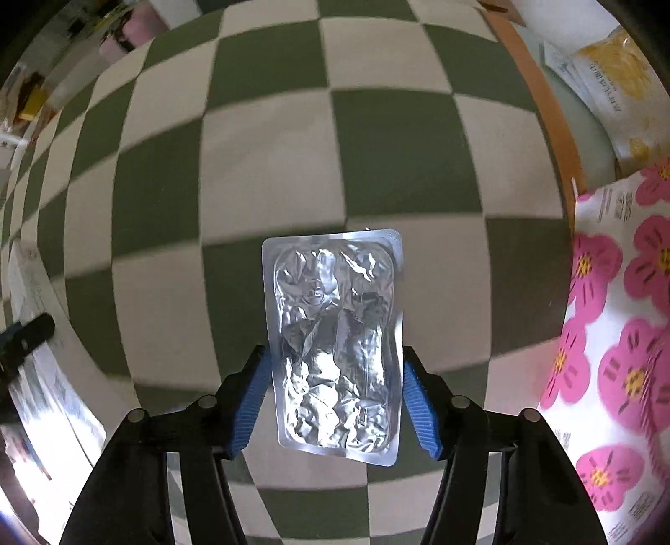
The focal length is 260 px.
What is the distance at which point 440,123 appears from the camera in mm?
112

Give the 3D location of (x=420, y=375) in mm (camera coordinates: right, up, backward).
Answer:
(33, -33, -88)

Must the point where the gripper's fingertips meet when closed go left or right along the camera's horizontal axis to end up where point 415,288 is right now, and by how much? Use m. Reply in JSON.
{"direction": "right", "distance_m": 0.038}

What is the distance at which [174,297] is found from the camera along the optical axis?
12.0cm

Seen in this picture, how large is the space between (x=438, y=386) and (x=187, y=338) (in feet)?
0.403

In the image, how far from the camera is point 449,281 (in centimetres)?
11.9

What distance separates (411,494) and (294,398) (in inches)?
4.59

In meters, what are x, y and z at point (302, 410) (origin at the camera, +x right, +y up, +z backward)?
(-0.015, -0.062, -0.117)

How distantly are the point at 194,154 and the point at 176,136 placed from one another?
0.89 inches

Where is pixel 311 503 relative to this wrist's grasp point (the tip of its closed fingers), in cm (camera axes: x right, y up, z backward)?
(-1.6, -11.3, -0.1)

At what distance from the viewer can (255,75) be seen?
0.361ft

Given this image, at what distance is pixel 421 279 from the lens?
0.389ft

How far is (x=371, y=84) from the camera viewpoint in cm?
11.1

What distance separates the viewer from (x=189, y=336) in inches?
4.78

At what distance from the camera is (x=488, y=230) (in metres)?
0.116

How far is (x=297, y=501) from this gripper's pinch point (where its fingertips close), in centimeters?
11.5

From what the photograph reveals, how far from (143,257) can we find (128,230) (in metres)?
0.023

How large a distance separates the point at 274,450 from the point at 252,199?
0.138 meters

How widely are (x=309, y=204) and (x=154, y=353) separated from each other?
12.3 cm

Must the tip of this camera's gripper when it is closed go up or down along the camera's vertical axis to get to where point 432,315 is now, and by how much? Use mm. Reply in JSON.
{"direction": "up", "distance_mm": 22}

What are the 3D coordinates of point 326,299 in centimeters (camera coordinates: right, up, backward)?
(-0.3, -0.6, -11.5)

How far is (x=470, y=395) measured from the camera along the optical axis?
4.87 inches
